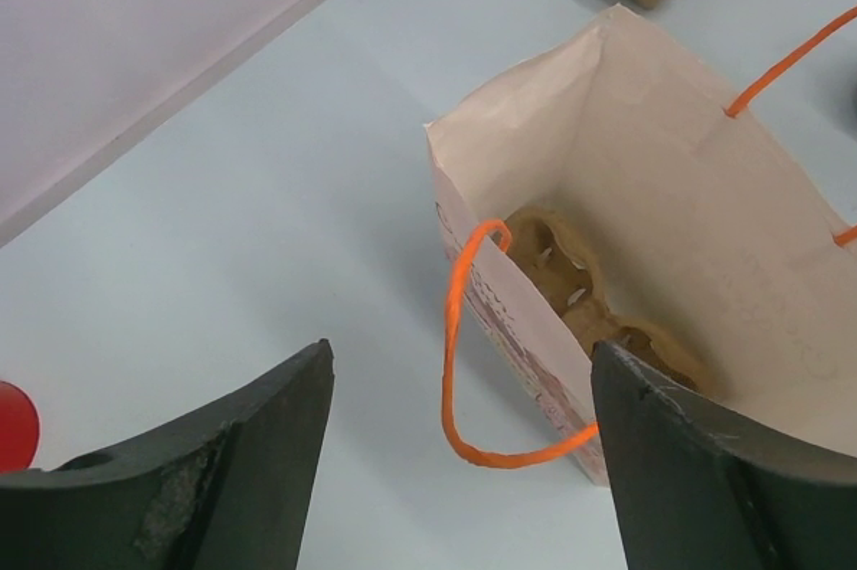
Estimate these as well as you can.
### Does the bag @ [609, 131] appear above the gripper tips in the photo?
Yes.

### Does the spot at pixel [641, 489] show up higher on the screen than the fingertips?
No.

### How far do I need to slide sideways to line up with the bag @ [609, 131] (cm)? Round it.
Just about 9 centimeters to the right.

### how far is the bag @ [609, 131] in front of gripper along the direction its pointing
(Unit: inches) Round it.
8 inches or so.

